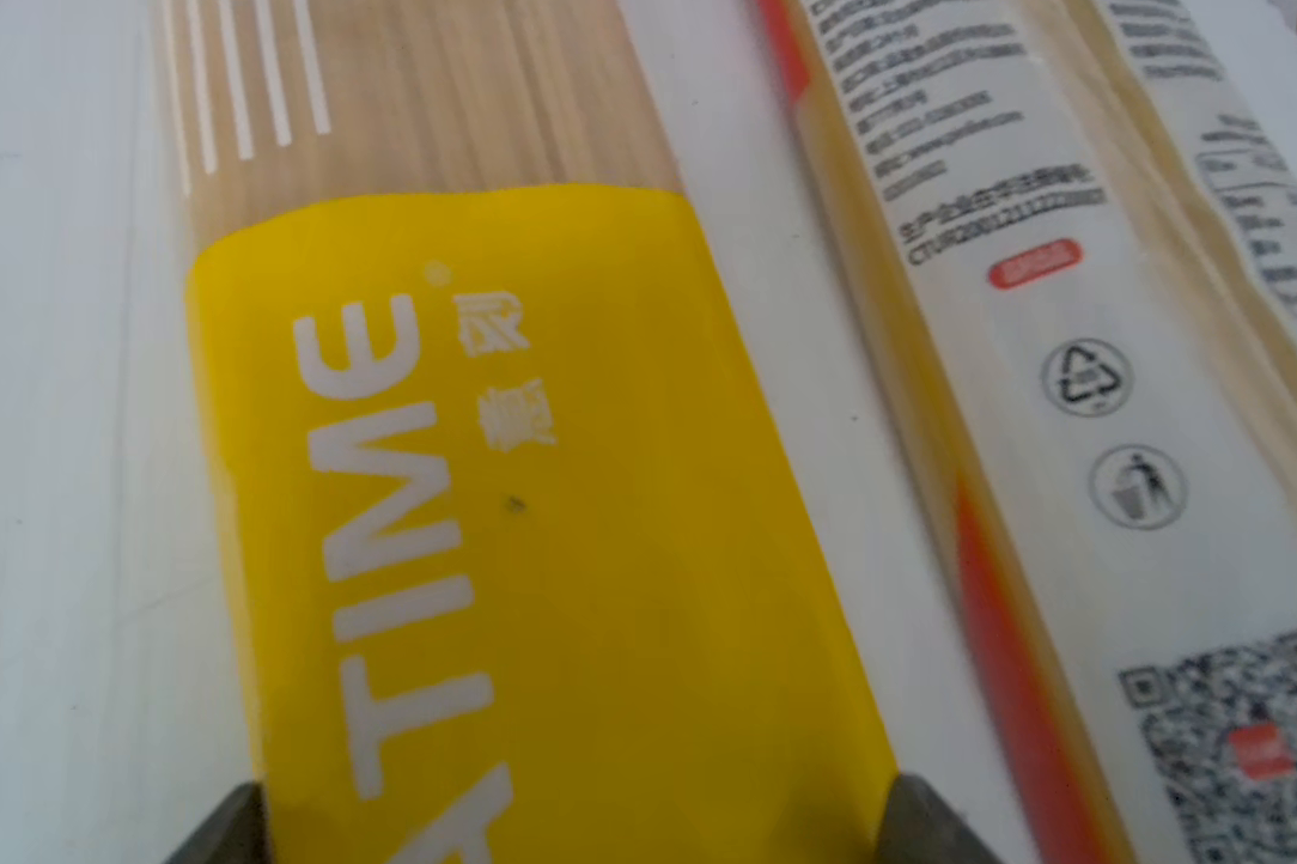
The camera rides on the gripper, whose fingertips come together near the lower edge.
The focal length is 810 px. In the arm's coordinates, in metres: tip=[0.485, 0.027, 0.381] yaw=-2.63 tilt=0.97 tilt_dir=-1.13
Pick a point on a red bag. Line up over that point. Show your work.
Red bag: at (1003, 147)
Spot straight below the gripper: (584, 825)
Offset right in the picture ≈ 0.066 m
Offset up in the picture ≈ 0.091 m
Picture right, in the arm's axes = (cos(yaw), sin(yaw)) = (cos(-2.63), sin(-2.63)) = (-0.872, -0.490)
Picture up, in the arm's axes = (-sin(yaw), cos(yaw)) = (0.490, -0.872)
Move = offset right × picture right + offset up × picture up = 0.066 × (-0.872, -0.490) + 0.091 × (0.490, -0.872) = (-0.013, -0.112) m
Target = tip + move = (0.485, 0.027) + (-0.013, -0.112) = (0.472, -0.085) m
Length of the move = √((-0.013)² + (-0.112)²) = 0.113 m
Lined up already (within 0.02 m)? 0.113 ≥ 0.02, so no
